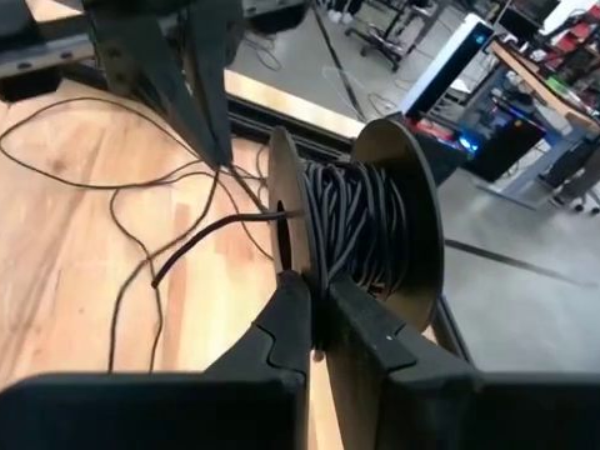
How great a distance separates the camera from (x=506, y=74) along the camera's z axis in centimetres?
337.8

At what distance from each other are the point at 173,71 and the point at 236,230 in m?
0.261

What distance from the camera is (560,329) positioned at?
2.343 meters

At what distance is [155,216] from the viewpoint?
1.307 feet

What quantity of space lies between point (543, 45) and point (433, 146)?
2.036 metres

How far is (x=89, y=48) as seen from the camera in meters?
0.195

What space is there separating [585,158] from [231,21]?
364.7 centimetres

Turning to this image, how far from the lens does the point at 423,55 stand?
14.839ft

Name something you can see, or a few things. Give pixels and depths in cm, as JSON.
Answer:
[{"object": "small black round spool", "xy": [358, 219], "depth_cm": 11.5}]

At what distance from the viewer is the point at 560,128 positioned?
116.89 inches

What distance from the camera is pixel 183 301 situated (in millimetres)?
351

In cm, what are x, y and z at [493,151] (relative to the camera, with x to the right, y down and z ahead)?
(148.0, -56.4, 319.7)

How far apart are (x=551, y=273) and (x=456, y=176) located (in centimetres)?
90.5

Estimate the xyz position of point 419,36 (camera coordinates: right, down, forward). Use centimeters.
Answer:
(122.5, -194.5, 423.3)

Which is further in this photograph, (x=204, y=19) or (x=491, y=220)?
(x=491, y=220)

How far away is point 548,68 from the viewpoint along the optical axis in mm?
3283

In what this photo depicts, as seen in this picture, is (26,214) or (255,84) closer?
(26,214)

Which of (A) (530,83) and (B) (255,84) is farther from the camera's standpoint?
(A) (530,83)
